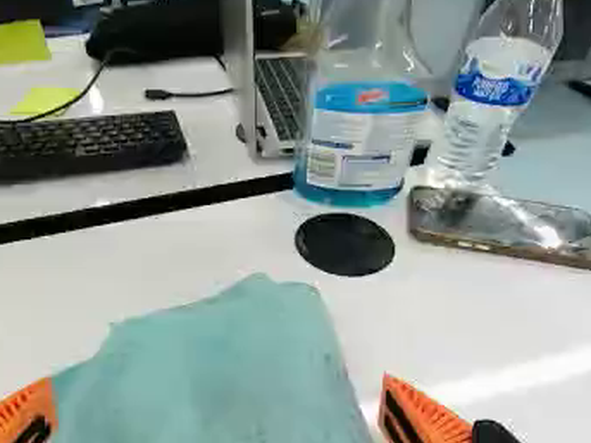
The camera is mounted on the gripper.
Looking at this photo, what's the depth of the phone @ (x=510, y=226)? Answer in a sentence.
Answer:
Relative to the camera, the phone @ (x=510, y=226) sits at a depth of 42.3 cm.
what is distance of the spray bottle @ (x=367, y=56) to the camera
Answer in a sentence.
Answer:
Along the camera's viewing axis, the spray bottle @ (x=367, y=56) is 37.0 cm out.
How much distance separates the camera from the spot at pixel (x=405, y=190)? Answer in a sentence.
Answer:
The picture puts the spot at pixel (x=405, y=190) at a depth of 47.6 cm.
